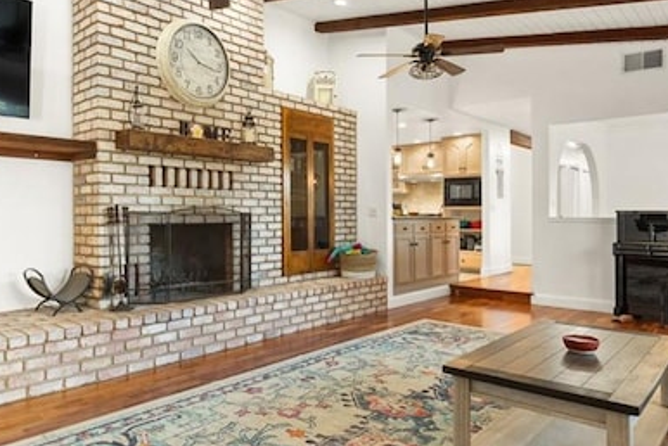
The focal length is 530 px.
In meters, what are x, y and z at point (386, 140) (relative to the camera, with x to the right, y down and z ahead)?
(0.60, -0.98, 6.38)

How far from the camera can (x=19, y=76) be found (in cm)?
354

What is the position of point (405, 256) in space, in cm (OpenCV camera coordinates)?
(89, 42, 692)

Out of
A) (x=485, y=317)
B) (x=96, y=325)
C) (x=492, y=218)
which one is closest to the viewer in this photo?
(x=96, y=325)

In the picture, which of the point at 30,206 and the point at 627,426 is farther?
the point at 30,206

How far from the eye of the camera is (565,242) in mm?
6762

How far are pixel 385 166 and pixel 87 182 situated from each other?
3.55m

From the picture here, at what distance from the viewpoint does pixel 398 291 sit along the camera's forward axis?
6.78 m

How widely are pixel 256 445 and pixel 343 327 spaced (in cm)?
275

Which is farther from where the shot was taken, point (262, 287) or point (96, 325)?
point (262, 287)

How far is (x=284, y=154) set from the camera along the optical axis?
5601 mm

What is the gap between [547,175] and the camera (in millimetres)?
6819

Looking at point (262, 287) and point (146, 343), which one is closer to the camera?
point (146, 343)

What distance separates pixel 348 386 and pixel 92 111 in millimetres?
2724

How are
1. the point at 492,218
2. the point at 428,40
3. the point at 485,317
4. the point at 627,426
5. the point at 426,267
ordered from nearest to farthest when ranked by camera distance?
the point at 627,426
the point at 428,40
the point at 485,317
the point at 426,267
the point at 492,218

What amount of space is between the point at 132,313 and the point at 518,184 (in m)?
9.53

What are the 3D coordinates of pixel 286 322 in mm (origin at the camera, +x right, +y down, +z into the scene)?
(-457, 926, 4972)

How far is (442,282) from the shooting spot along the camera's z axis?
7.76m

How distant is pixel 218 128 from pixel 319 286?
74.9 inches

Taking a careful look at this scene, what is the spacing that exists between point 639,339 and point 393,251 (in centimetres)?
373

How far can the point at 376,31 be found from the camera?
6.41 m

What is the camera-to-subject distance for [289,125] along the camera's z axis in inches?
223

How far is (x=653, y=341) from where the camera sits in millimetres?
2969
